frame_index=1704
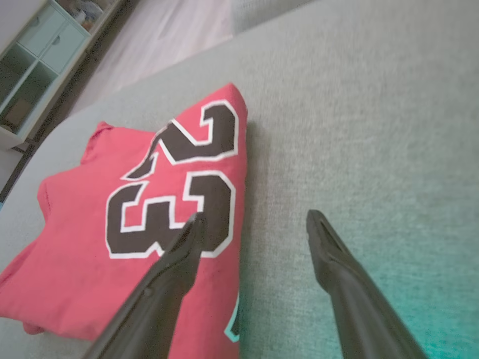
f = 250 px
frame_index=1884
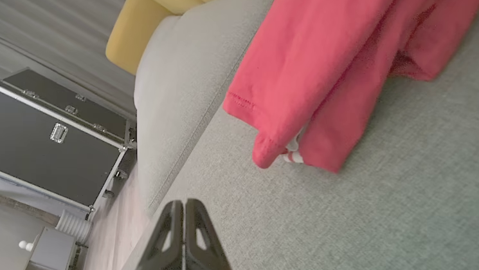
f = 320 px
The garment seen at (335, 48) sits 19 centimeters from the camera.
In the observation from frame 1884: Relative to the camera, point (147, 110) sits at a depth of 104 centimeters.
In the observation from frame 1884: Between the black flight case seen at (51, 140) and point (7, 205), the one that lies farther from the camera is point (7, 205).
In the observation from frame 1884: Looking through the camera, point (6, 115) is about 224 centimeters away.
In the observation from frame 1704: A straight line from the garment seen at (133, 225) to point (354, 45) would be 17 centimeters long.
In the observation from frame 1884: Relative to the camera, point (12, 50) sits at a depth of 308 centimeters.
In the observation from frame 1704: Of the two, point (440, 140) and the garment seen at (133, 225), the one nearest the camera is point (440, 140).
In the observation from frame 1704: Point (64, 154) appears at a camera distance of 37 centimeters.
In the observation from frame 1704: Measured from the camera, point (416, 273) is 9 centimeters away.
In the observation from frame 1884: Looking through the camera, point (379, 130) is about 19 centimeters away.
